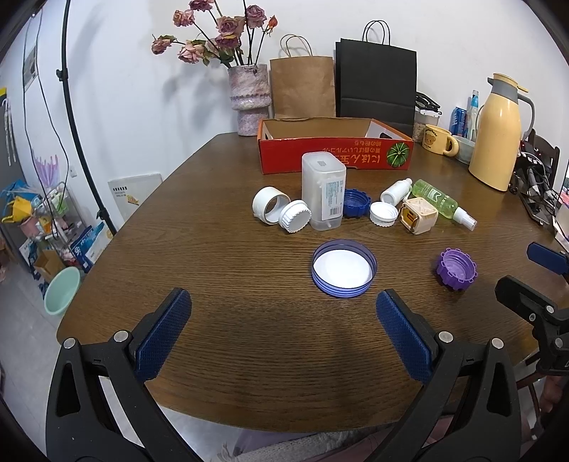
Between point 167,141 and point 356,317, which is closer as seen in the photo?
point 356,317

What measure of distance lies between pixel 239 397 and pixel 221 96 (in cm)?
82.7

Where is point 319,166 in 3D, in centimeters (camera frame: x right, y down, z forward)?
(4.1, -6.5, 23.6)

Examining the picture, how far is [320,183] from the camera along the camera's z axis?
232mm

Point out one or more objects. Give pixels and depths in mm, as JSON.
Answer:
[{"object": "blue lid", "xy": [344, 272], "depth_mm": 213}]

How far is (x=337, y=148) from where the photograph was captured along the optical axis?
0.382 metres

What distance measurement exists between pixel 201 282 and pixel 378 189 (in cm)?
31.0

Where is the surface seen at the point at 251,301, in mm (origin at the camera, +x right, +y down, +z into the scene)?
(-29, 72, 197)

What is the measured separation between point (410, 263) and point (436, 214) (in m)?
0.088

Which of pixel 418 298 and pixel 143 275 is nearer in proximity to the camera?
pixel 418 298

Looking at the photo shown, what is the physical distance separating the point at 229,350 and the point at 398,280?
176 millimetres

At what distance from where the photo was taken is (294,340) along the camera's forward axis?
16.3 centimetres

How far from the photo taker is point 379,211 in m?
0.269

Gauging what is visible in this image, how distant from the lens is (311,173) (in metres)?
0.238

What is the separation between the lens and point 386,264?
22.0 cm

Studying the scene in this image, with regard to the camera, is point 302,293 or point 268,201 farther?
point 268,201

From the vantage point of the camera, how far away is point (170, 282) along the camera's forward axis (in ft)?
0.705

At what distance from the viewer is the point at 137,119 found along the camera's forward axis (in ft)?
2.349
